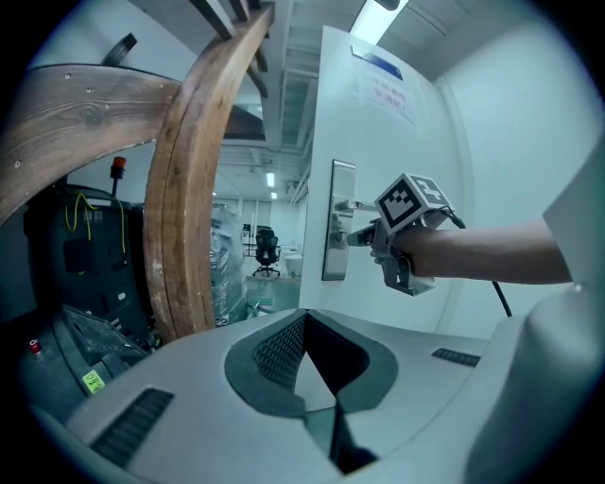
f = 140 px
Prompt: distance camera the lock plate near (337, 219)
Response: Around 36 centimetres.

Prompt: Which of the two, point (394, 172) or point (228, 215), is further from the camera?
Response: Point (228, 215).

Prompt: What's the straight distance from point (251, 291) over to the lock plate near (337, 219)?
Response: Around 194 centimetres.

Prompt: Quick check: how far is point (237, 193) from point (363, 140)?
Response: Around 355 centimetres.

Prompt: How far from the camera would you say point (237, 193) is?
Response: Around 327 centimetres.

